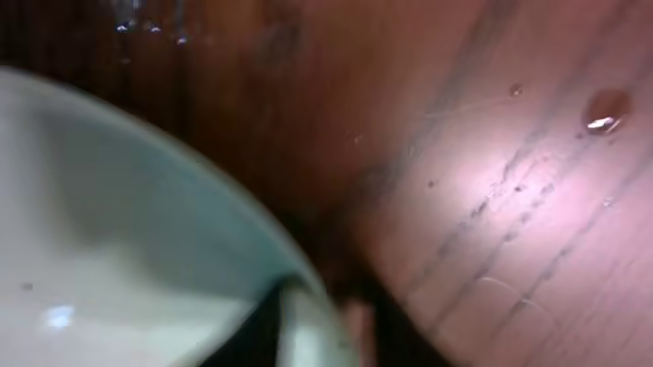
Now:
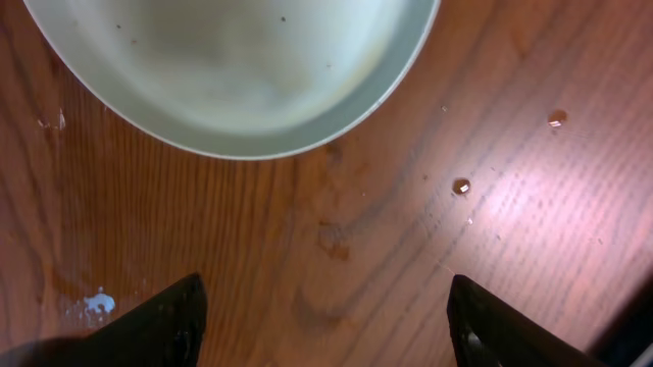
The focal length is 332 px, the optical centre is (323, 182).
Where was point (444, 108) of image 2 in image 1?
out of view
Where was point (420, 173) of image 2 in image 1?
[500, 70]
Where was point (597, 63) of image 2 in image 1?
out of view
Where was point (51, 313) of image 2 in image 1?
out of view
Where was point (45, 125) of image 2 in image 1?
out of view
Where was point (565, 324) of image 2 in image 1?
out of view
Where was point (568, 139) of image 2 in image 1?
out of view
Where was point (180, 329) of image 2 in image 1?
on the gripper
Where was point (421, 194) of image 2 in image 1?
[497, 127]
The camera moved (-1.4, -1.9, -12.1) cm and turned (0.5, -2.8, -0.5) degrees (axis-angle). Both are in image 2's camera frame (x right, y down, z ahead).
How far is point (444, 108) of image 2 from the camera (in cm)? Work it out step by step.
Match in image 1: out of view, so can't triangulate
Estimated depth ≈ 17.9 cm
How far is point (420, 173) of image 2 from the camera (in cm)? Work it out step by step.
Match in image 1: (500, 70)
Lens distortion: small
Without the rotation = (500, 70) rotated by (-0.5, 2.8, 0.5) degrees = (522, 72)
Shift in x = 522 − 420 = 102 px
Pixels from centre = 522 − 323 = 199 px
Depth = (focal length × move right − pixels from centre × move ahead) / shift = (332 × (-1.4) − 199 × (-12.1)) / 102 = (-464.8 − (-2407.9)) / 102 = 1943.1 / 102 = 19.1 cm
